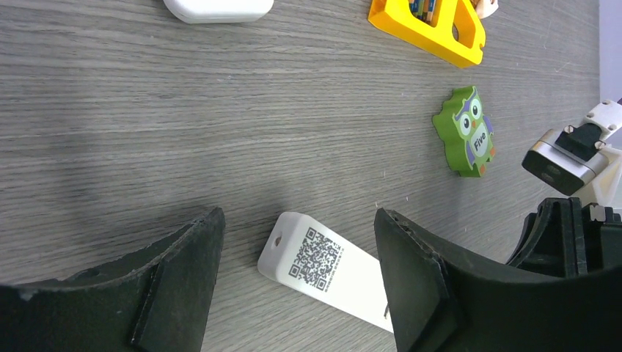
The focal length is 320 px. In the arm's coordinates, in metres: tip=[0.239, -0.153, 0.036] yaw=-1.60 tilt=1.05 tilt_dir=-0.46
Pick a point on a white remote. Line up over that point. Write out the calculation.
White remote: at (312, 260)
Going straight down, the gripper lands at: (289, 214)
Error right in the picture ≈ 0.010 m
Error up in the picture ≈ -0.024 m
Picture right, in the arm's axes = (cos(yaw), sin(yaw)) = (cos(-1.60), sin(-1.60)) = (-0.029, -1.000)
Picture up, in the arm's axes = (-sin(yaw), cos(yaw)) = (1.000, -0.029)
Move = error right × picture right + error up × picture up = 0.010 × (-0.029, -1.000) + (-0.024) × (1.000, -0.029) = (-0.024, -0.009) m
New position = tip + move = (0.239, -0.153) + (-0.024, -0.009) = (0.215, -0.162) m
Distance to move = √((-0.024)² + (-0.009)²) = 0.026 m
Lined up already (within 0.02 m)? 0.026 ≥ 0.02, so no
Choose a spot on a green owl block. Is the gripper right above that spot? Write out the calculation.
Green owl block: at (463, 125)
Going straight down, the gripper lands at: (289, 214)
Error right in the picture ≈ 0.161 m
Error up in the picture ≈ 0.064 m
Picture right, in the arm's axes = (cos(yaw), sin(yaw)) = (cos(-1.60), sin(-1.60)) = (-0.029, -1.000)
Picture up, in the arm's axes = (-sin(yaw), cos(yaw)) = (1.000, -0.029)
Move = error right × picture right + error up × picture up = 0.161 × (-0.029, -1.000) + 0.064 × (1.000, -0.029) = (0.059, -0.163) m
New position = tip + move = (0.239, -0.153) + (0.059, -0.163) = (0.298, -0.316) m
Distance to move = √(0.059² + (-0.163)²) = 0.173 m
Lined up (within 0.02 m)? 0.173 ≥ 0.02, so no
